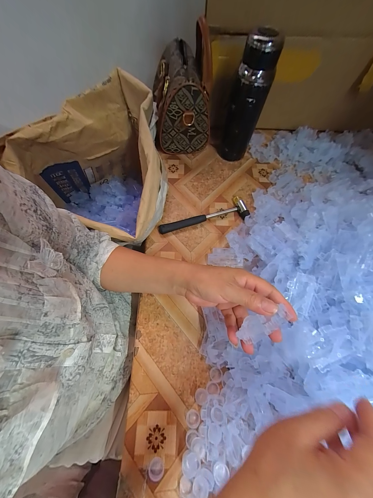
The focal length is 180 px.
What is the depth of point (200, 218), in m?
0.404
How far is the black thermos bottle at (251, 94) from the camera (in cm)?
41.6
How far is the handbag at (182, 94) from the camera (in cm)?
47.8
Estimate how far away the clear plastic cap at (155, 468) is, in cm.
25.0
